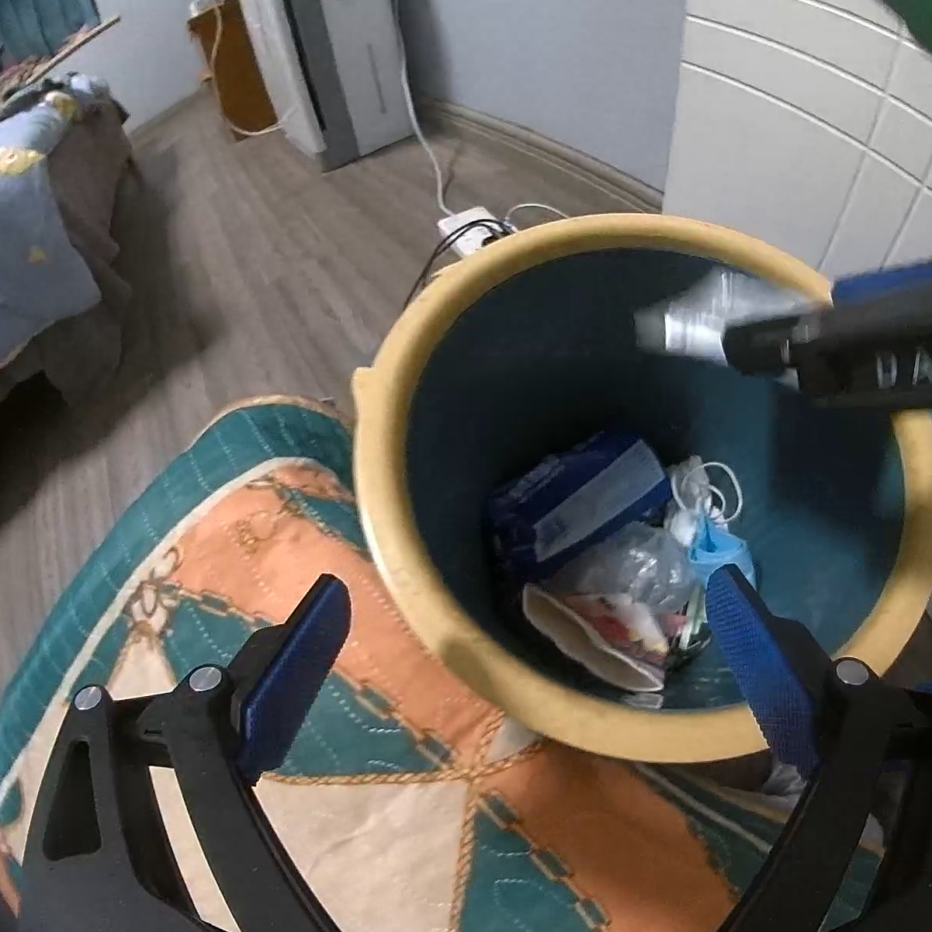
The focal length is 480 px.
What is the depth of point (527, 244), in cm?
23.1
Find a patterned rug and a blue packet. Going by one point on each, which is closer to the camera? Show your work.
Patterned rug: at (407, 790), depth ≈ 13.2 cm
Blue packet: at (579, 496), depth ≈ 34.2 cm
Depths: 13.2 < 34.2
Closer: patterned rug
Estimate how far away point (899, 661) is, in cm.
33.5
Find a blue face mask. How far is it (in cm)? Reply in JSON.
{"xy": [713, 549], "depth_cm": 29.6}
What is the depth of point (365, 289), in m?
0.62
